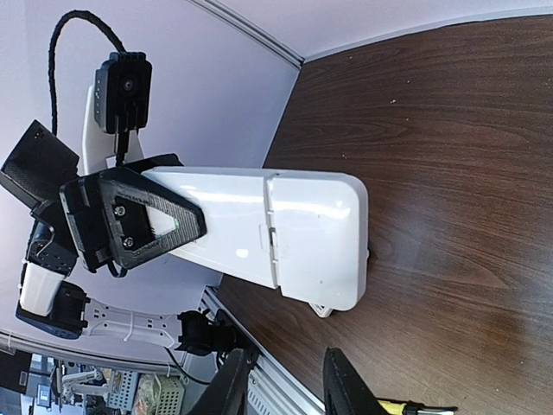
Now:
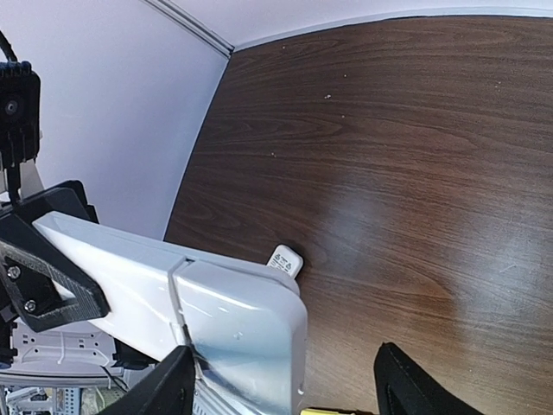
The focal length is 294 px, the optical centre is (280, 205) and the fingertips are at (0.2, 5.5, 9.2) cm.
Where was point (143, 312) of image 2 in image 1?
[236, 225]
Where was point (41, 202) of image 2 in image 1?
[147, 161]
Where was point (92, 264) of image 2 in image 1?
[196, 191]
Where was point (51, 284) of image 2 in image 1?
[148, 225]
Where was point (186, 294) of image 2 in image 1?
[276, 193]
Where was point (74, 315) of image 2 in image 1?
[172, 241]
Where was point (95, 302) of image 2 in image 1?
[196, 221]
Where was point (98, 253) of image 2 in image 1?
[203, 177]
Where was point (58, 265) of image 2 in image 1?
[165, 196]
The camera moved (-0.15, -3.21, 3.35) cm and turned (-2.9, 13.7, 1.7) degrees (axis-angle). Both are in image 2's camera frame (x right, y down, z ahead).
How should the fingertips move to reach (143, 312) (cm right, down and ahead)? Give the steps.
Same point in image 1: (236, 225)
Lens distortion: too large to triangulate
Depth ≈ 9.1 cm
Right of the camera ≈ -4.8 cm
Down from the camera ≈ 3.8 cm
From the fingertips = (right, down, depth) - fingertips = (-4.8, 3.8, 9.1) - (0.2, 5.5, 9.2) = (-5.0, -1.7, -0.1) cm
Between the fingers? maybe
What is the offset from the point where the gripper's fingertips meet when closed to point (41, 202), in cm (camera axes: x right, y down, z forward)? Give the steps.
Same point in image 1: (147, 161)
Lens distortion: too large to triangulate
Depth ≈ 12.5 cm
Right of the camera ≈ -13.2 cm
Down from the camera ≈ -0.2 cm
From the fingertips = (right, down, depth) - fingertips = (-13.2, -0.2, 12.5) - (0.2, 5.5, 9.2) = (-13.4, -5.7, 3.3) cm
Between the fingers? no
